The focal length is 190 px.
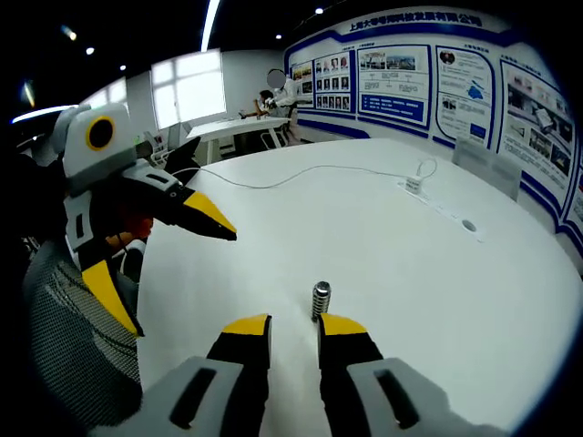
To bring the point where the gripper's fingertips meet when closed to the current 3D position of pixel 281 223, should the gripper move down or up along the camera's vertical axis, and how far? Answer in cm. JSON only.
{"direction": "up", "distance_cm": 6.4}

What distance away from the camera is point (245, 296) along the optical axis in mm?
208

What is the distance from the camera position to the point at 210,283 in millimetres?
221

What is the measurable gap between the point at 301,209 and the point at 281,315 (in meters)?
0.209

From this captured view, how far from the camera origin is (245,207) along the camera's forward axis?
0.372 meters

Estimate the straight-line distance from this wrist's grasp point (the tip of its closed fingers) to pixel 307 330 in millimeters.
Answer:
65

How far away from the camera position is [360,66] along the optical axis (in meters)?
1.952

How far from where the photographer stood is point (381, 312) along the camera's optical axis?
18.0 centimetres

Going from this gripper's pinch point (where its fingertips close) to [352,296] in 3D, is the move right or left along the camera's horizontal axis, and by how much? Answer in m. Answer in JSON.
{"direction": "right", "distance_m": 0.062}

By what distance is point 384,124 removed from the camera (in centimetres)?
212.6

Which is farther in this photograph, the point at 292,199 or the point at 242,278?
the point at 292,199

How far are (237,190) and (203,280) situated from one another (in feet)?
0.859

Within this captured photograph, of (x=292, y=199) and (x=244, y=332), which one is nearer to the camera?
(x=244, y=332)

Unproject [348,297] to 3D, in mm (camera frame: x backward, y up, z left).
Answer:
(-202, -82, -60)

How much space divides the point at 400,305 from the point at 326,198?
0.256 m

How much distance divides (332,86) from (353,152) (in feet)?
9.575

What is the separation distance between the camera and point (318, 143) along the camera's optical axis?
800 millimetres

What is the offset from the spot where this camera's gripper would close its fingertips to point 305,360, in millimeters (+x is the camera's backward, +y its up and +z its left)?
(-21, -64, -6)

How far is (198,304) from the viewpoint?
19.5 centimetres

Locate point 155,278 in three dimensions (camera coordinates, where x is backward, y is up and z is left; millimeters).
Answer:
(-223, -80, 209)

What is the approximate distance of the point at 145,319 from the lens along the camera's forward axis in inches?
6.53

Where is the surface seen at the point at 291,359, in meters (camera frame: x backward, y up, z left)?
(-0.148, -0.126, 0.003)

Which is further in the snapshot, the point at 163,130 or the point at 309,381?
the point at 163,130

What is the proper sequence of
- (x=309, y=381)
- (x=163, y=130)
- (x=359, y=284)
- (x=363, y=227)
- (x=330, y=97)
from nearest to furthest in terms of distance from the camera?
(x=309, y=381), (x=359, y=284), (x=363, y=227), (x=330, y=97), (x=163, y=130)

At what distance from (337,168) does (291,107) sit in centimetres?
212.7

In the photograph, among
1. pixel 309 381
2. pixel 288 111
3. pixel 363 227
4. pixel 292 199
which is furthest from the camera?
pixel 288 111

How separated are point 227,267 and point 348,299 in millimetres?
161
